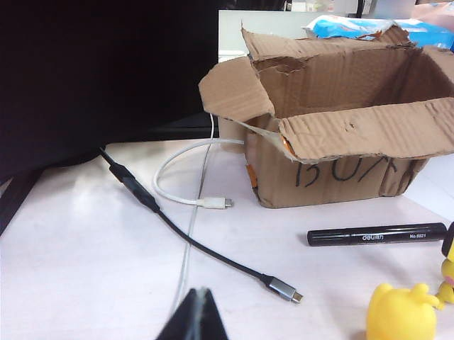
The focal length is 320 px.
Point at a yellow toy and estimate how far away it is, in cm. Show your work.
Position in the image: (401, 314)
Edges: (368, 311), (434, 311)
Span in pixels = 434 - 368 = 66 px
Actual span: about 4.2 cm
Distance from the camera = focal length * actual span / span in pixels = 320 * 4.2 / 66 = 20.4 cm
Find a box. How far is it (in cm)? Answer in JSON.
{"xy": [345, 116], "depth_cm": 27.0}
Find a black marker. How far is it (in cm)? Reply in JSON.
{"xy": [424, 231], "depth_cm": 31.9}
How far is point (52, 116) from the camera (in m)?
0.319
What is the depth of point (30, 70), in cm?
28.7
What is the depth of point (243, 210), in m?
0.362
